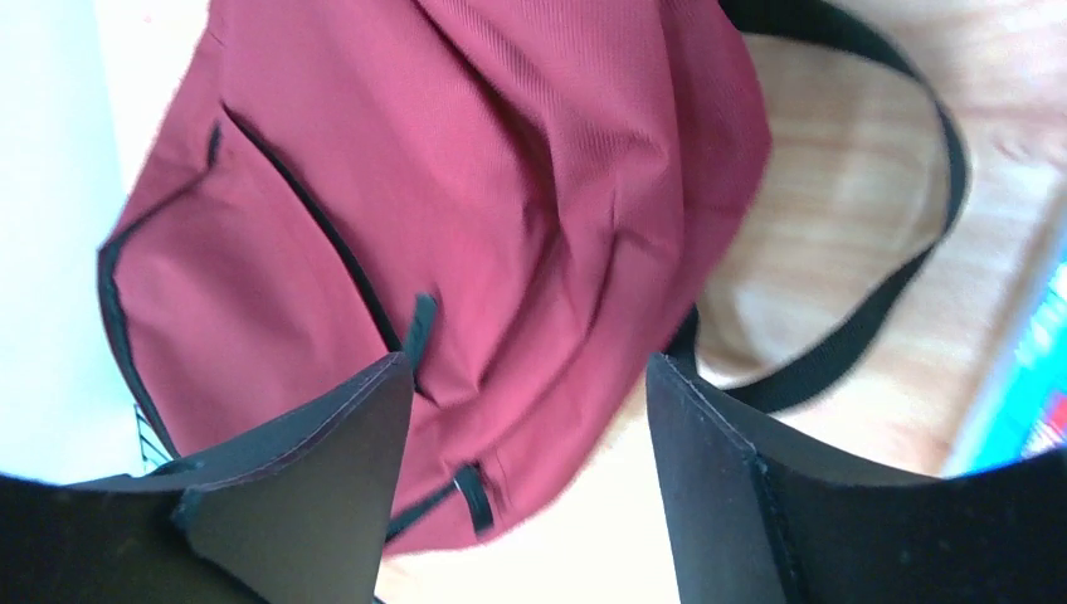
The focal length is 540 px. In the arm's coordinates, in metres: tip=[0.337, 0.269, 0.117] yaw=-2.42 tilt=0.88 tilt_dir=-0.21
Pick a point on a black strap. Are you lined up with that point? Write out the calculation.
Black strap: pixel (880, 308)
Spot straight below the gripper: (603, 323)
Error right in the image ≈ 0.080 m
Error up in the image ≈ 0.006 m
Image right, in the arm's axes = (cos(yaw), sin(yaw)) = (cos(-2.42), sin(-2.42)) = (-0.751, -0.661)
Image up, in the arm's axes = (-sin(yaw), cos(yaw)) = (0.661, -0.751)
Move = error right * image right + error up * image up = 0.080 * (-0.751, -0.661) + 0.006 * (0.661, -0.751) = (-0.056, -0.057) m
Target = tip + move = (0.337, 0.269) + (-0.056, -0.057) = (0.281, 0.212) m
Distance to move = sqrt((-0.056)^2 + (-0.057)^2) = 0.080 m
Lined up (within 0.02 m)? 0.080 >= 0.02, so no
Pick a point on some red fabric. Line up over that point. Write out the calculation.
Red fabric: pixel (503, 164)
Spot straight below the gripper: (603, 323)
Error right in the image ≈ -0.033 m
Error up in the image ≈ 0.055 m
Image right, in the arm's axes = (cos(yaw), sin(yaw)) = (cos(-2.42), sin(-2.42)) = (-0.751, -0.661)
Image up, in the arm's axes = (-sin(yaw), cos(yaw)) = (0.661, -0.751)
Move = error right * image right + error up * image up = -0.033 * (-0.751, -0.661) + 0.055 * (0.661, -0.751) = (0.061, -0.019) m
Target = tip + move = (0.337, 0.269) + (0.061, -0.019) = (0.398, 0.250) m
Distance to move = sqrt(0.061^2 + (-0.019)^2) = 0.064 m
Already lined up (within 0.02 m)? 0.064 >= 0.02, so no
